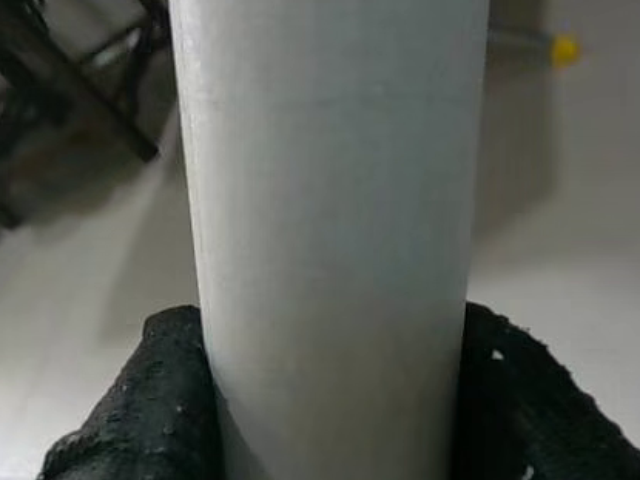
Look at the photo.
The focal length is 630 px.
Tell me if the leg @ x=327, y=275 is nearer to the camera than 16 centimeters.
yes
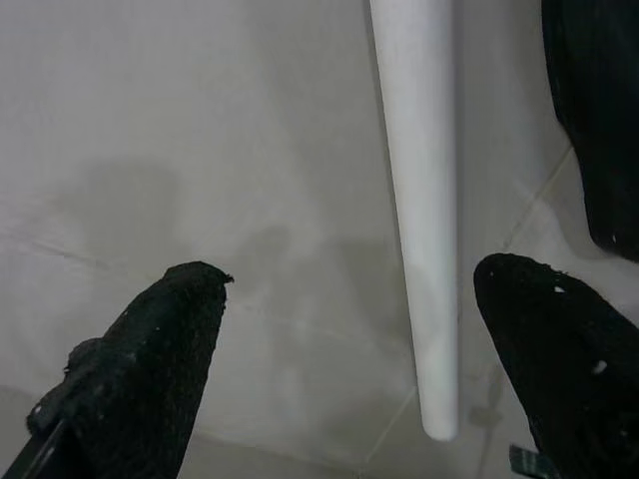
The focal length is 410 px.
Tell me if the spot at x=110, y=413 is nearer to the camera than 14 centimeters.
yes
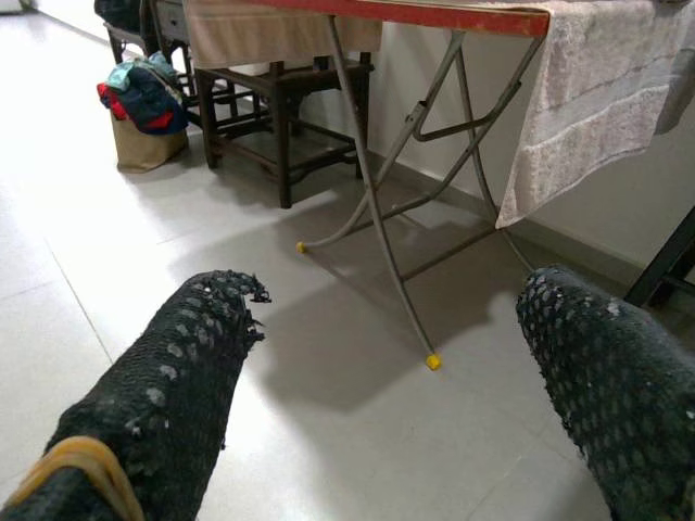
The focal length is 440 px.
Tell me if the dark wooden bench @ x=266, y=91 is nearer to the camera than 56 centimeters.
no
